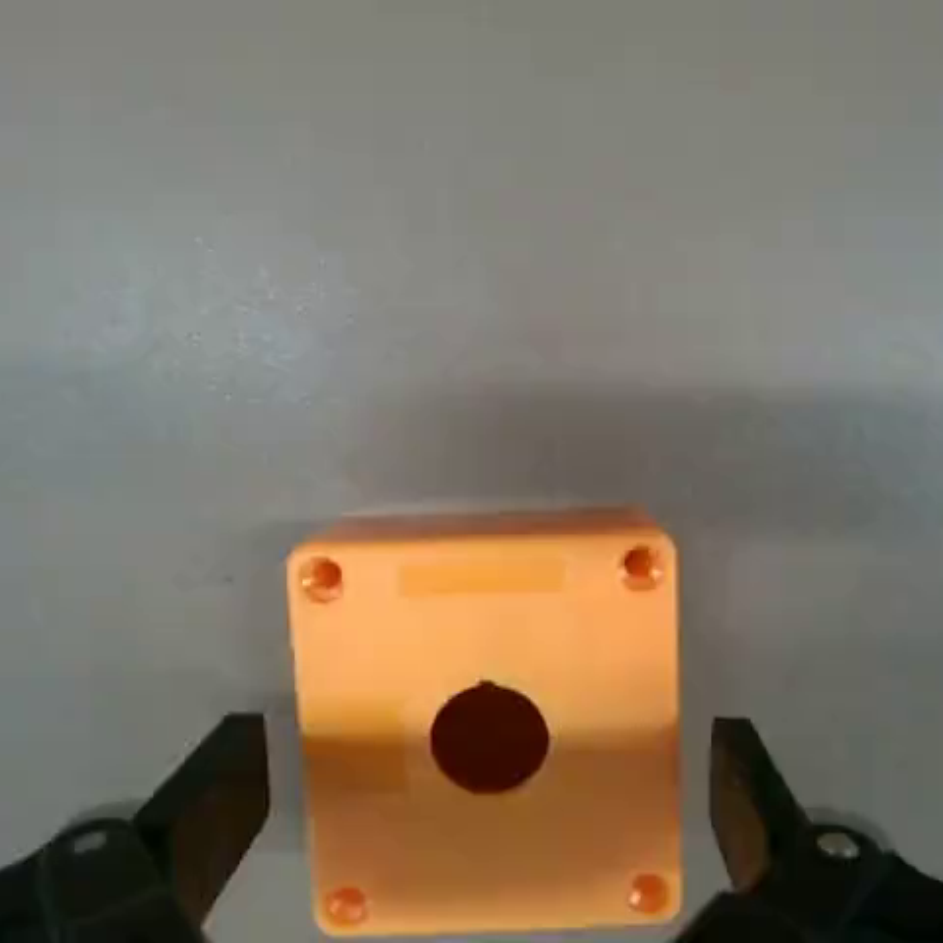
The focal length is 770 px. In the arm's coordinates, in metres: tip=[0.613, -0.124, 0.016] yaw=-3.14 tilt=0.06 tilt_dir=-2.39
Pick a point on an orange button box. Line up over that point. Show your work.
Orange button box: at (486, 649)
Where the gripper would land: (493, 729)
Gap right in the image ≈ -0.001 m
Gap up in the image ≈ 0.021 m
Image right, in the arm's axes = (cos(yaw), sin(yaw)) = (cos(-3.14), sin(-3.14)) = (-1.000, -0.002)
Image up, in the arm's axes = (-sin(yaw), cos(yaw)) = (0.002, -1.000)
Move = gap right × image right + gap up × image up = -0.001 × (-1.000, -0.002) + 0.021 × (0.002, -1.000) = (0.001, -0.021) m
Goal = tip + move = (0.613, -0.124) + (0.001, -0.021) = (0.614, -0.145) m
Length of the move = √(0.001² + (-0.021)²) = 0.021 m
Lined up already (within 0.02 m)? 0.021 ≥ 0.02, so no
